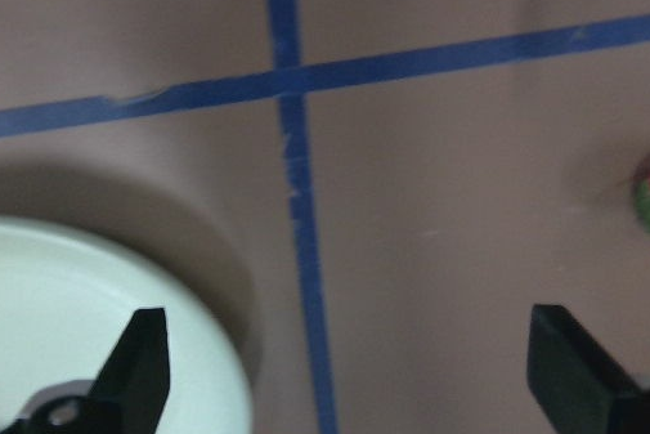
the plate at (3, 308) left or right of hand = left
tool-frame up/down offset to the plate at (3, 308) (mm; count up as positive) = -30
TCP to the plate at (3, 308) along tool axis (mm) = 72
